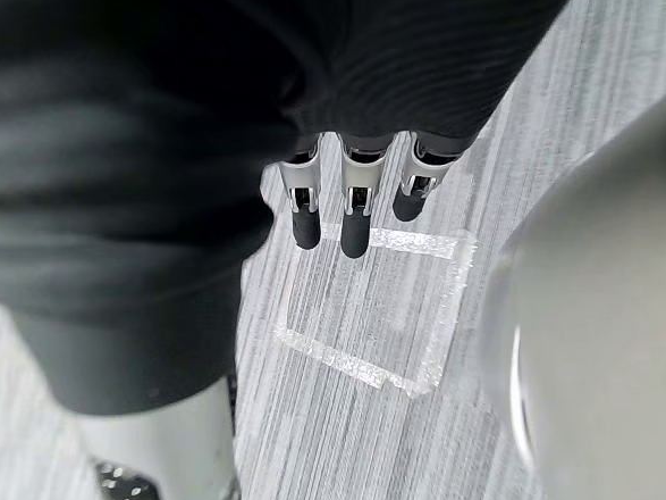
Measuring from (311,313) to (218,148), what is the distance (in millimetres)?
700

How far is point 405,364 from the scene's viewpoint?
0.582 meters

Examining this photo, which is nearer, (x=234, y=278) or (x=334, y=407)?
(x=234, y=278)

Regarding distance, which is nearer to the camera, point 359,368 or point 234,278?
point 234,278

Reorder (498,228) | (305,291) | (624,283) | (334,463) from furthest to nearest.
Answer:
(305,291), (334,463), (498,228), (624,283)

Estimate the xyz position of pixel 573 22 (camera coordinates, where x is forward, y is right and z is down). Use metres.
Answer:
(0.544, 0.373, -0.353)

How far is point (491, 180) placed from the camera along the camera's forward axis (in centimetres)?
57.5

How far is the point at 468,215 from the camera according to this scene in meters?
0.588

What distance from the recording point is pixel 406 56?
64 mm

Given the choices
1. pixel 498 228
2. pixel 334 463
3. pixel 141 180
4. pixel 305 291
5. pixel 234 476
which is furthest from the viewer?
pixel 305 291

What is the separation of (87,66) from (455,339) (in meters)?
0.572

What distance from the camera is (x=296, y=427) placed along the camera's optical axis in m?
0.705

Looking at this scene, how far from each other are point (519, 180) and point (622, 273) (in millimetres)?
421

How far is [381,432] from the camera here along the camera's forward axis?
1.933 feet

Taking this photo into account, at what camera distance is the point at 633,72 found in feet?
1.596

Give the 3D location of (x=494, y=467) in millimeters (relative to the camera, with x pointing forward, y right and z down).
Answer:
(476, 228, 309)

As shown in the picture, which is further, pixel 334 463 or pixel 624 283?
pixel 334 463

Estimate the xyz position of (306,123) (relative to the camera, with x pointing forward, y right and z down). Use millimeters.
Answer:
(71, -5, -26)

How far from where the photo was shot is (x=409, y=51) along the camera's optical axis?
63 mm

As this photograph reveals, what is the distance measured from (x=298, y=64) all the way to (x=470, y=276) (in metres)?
0.555

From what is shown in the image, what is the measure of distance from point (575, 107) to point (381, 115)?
23.38 inches

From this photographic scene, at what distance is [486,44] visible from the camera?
6.4 centimetres

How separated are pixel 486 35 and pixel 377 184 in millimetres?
89
